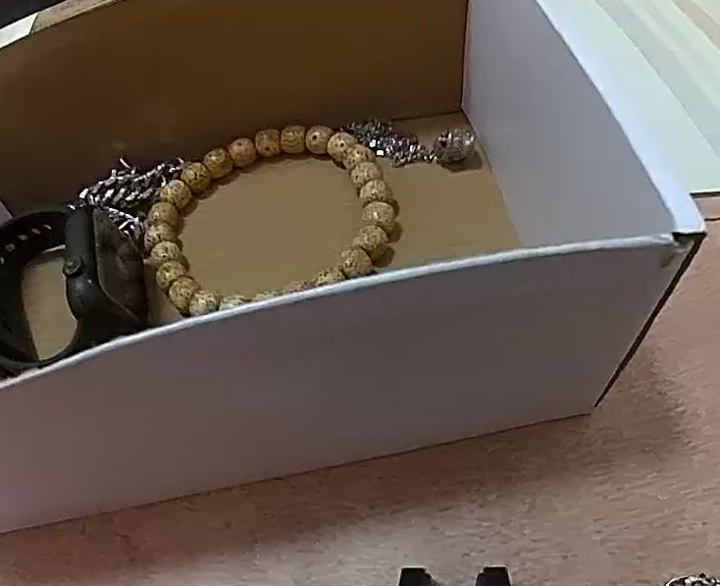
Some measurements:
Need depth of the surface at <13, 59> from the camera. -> 0.150 m from the camera.
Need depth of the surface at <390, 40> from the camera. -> 0.176 m from the camera.
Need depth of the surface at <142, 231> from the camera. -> 0.180 m from the camera.
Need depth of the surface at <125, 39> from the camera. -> 0.157 m from the camera.
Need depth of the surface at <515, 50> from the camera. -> 0.141 m from the camera.
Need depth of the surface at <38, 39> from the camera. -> 0.149 m from the camera.
